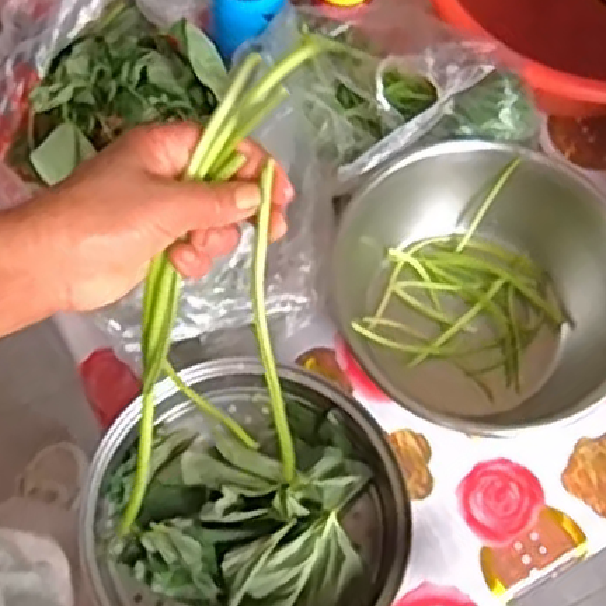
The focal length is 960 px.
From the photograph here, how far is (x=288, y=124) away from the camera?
0.89m

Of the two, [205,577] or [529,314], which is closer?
[205,577]

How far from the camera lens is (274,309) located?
85.1 cm

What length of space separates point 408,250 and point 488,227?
8.5cm

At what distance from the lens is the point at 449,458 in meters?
0.91

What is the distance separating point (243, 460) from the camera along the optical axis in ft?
2.76

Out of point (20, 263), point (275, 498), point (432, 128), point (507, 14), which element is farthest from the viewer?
point (507, 14)

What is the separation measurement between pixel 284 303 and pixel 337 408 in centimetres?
11.9

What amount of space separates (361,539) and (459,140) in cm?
38.0

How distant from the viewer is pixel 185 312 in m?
0.83

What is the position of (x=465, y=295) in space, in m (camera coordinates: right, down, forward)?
(0.162, -0.008, 0.962)

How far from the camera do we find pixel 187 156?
1.477 feet

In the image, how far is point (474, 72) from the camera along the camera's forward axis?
2.908ft

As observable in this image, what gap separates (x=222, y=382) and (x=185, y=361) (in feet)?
0.17

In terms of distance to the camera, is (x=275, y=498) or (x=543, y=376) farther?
(x=543, y=376)

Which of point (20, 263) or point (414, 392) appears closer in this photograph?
point (20, 263)

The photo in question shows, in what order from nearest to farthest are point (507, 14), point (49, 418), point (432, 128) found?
1. point (432, 128)
2. point (507, 14)
3. point (49, 418)

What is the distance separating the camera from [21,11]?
993mm

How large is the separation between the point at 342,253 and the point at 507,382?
20.3 cm

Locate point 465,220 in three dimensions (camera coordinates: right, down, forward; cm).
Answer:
(16.6, -8.4, 98.0)

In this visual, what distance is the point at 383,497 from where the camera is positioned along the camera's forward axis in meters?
0.88

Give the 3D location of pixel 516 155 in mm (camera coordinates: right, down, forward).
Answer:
(204, -141, 912)

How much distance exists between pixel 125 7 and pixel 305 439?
21.15 inches
